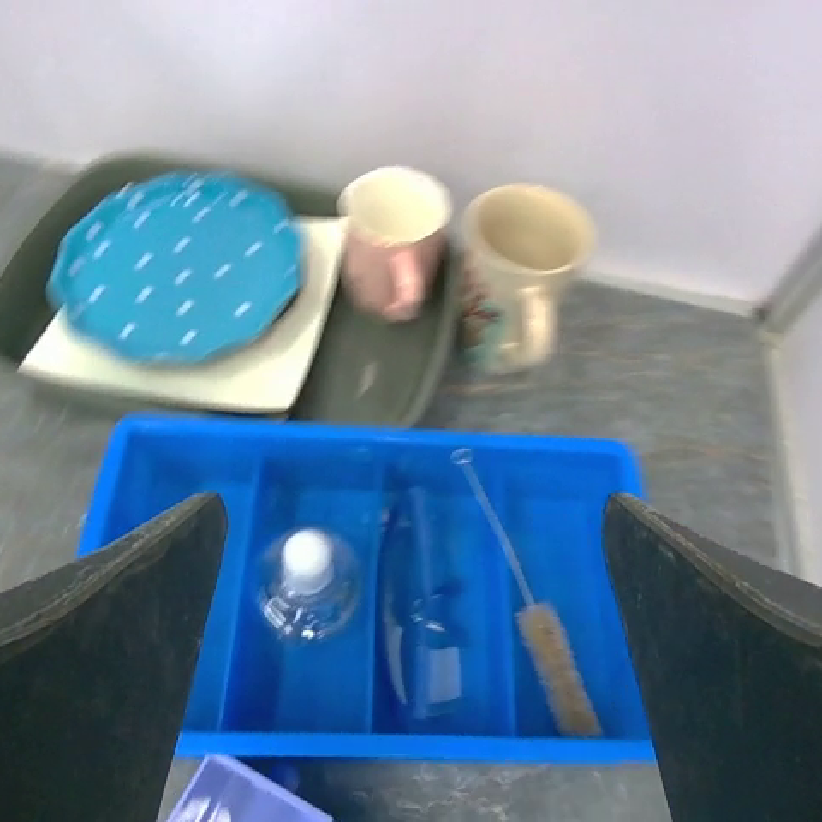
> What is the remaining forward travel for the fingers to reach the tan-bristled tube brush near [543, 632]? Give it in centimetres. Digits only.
8.8
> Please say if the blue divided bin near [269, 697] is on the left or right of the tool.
left
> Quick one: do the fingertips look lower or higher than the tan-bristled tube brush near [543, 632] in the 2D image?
higher
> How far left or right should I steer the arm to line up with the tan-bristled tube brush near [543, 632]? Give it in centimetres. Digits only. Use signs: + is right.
8.1
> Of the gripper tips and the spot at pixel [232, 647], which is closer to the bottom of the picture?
the spot at pixel [232, 647]
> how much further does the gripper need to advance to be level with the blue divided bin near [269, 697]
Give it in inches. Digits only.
2.3
